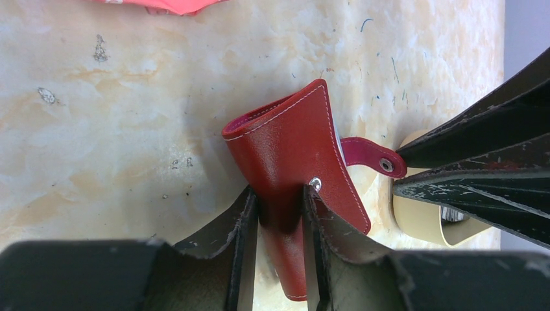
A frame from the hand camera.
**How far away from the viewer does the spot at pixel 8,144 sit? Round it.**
Approximately 9 cm.

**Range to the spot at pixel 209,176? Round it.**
Approximately 14 cm.

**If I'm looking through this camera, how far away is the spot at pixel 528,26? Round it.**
Approximately 51 cm.

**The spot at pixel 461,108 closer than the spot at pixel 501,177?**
No.

